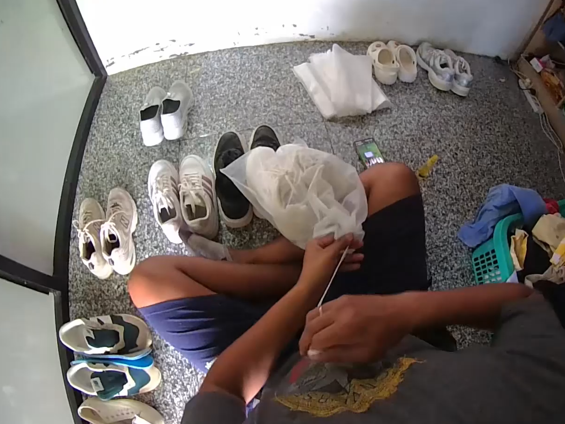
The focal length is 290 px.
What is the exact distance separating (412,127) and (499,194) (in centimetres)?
44.5

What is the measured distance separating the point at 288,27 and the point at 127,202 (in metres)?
0.933

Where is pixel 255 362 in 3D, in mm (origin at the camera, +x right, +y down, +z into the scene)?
(-47, 235, 404)

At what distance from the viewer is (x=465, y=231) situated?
2.455ft

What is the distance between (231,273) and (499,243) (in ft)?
2.061

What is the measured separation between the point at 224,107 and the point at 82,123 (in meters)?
0.601

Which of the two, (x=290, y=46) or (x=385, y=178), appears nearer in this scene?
(x=385, y=178)

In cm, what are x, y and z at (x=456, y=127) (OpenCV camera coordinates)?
(69.0, -33.6, 95.1)

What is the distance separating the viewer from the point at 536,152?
0.917 m

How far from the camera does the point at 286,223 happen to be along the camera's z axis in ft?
1.956

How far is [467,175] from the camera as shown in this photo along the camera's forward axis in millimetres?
865

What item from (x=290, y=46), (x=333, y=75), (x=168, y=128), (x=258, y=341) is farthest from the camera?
(x=290, y=46)

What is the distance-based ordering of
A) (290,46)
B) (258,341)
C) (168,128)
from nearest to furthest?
(258,341) < (168,128) < (290,46)

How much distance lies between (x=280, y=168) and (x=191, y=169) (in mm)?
319

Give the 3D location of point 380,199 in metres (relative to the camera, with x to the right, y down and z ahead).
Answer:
(0.213, -0.027, 0.596)

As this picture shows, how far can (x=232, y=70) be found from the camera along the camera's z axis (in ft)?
3.389

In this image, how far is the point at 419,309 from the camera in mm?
302

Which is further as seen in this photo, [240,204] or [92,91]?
[92,91]

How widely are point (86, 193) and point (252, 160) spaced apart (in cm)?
63.4

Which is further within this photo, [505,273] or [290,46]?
[290,46]

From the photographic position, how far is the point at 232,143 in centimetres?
79.6

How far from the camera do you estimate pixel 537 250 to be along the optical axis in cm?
52.0

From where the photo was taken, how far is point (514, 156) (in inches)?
35.64
